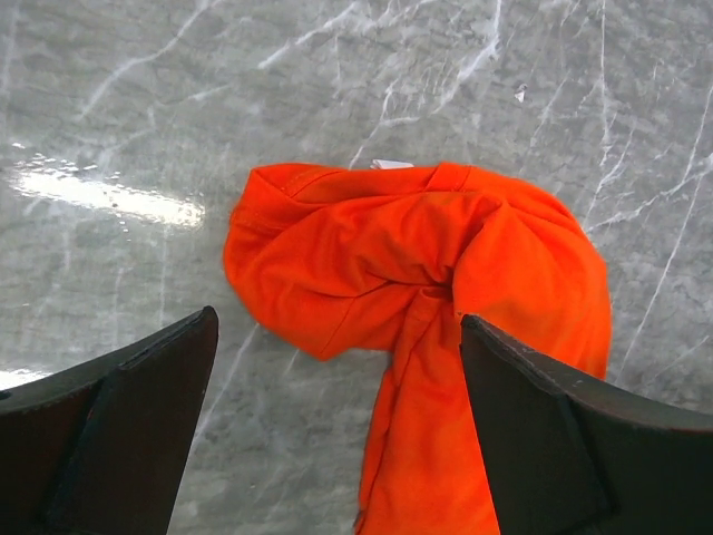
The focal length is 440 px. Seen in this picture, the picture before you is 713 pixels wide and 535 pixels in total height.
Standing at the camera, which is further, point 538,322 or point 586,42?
point 586,42

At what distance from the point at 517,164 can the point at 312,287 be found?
7.50 inches

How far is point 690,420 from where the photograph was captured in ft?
0.21

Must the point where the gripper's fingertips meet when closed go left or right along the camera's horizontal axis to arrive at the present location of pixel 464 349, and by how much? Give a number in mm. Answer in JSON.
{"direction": "right", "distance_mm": 43}

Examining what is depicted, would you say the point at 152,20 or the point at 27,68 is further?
the point at 152,20

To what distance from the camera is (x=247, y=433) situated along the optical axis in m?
0.26

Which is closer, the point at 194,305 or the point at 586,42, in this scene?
the point at 194,305

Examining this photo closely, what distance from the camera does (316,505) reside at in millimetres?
272

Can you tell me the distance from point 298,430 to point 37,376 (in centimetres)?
14.3

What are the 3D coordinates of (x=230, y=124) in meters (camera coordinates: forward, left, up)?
(0.255, 0.073, 0.086)

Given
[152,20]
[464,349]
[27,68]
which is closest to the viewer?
[464,349]

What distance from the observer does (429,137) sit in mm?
302

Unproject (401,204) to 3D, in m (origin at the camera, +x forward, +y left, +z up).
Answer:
(0.250, -0.027, 0.038)

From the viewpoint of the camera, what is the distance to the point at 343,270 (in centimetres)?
25.1

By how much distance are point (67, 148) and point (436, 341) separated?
22.8 centimetres

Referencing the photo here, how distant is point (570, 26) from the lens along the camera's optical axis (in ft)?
1.15

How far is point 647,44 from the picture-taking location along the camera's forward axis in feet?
1.25

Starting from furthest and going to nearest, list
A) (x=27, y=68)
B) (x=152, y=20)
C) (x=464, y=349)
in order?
(x=152, y=20) > (x=27, y=68) > (x=464, y=349)

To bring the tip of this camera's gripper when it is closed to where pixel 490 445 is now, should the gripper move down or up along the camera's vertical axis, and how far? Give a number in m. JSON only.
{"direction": "down", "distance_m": 0.030}

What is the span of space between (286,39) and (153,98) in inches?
3.48

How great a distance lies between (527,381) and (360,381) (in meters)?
0.20

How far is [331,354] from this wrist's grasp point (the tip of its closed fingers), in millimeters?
119

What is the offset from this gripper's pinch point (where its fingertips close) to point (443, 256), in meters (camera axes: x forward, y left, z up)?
(0.095, -0.056, 0.025)

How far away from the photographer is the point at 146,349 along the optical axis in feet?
0.35

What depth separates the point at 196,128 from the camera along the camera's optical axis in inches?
9.75

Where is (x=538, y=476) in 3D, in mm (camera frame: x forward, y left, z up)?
(86, -37, -41)

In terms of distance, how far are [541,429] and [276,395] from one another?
0.20 meters
